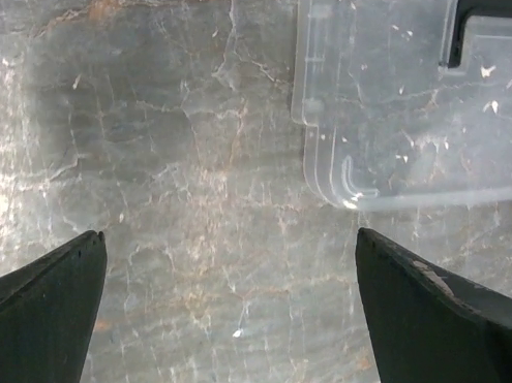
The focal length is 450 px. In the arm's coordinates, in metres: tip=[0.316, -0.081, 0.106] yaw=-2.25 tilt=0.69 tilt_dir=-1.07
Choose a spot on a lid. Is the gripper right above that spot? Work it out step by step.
Lid: at (470, 32)
Where the gripper would land: (176, 175)
Error right in the image ~ 0.182 m
Error up in the image ~ 0.076 m
Image right, in the arm's axes = (cos(yaw), sin(yaw)) = (cos(-2.25), sin(-2.25)) = (-0.628, -0.778)
Image up, in the arm's axes = (-sin(yaw), cos(yaw)) = (0.778, -0.628)
Move = error right * image right + error up * image up = 0.182 * (-0.628, -0.778) + 0.076 * (0.778, -0.628) = (-0.055, -0.189) m
New position = tip + move = (0.316, -0.081) + (-0.055, -0.189) = (0.261, -0.270) m
Distance to move = sqrt((-0.055)**2 + (-0.189)**2) = 0.197 m
Lined up (within 0.02 m)? 0.197 >= 0.02, so no
